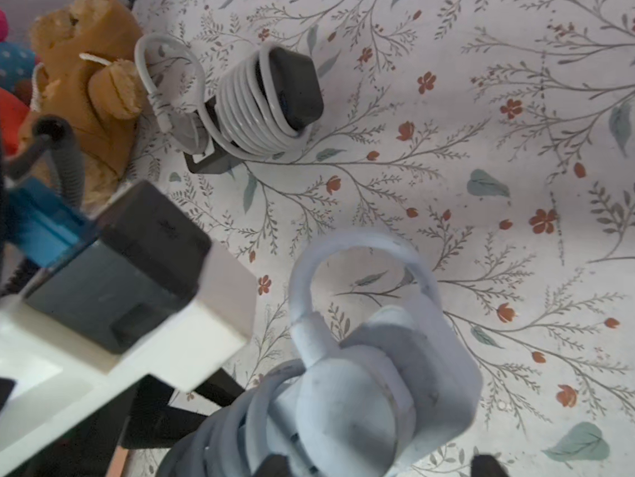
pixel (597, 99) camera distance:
221 mm
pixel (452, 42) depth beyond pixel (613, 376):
113 mm
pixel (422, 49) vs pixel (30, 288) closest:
pixel (30, 288)
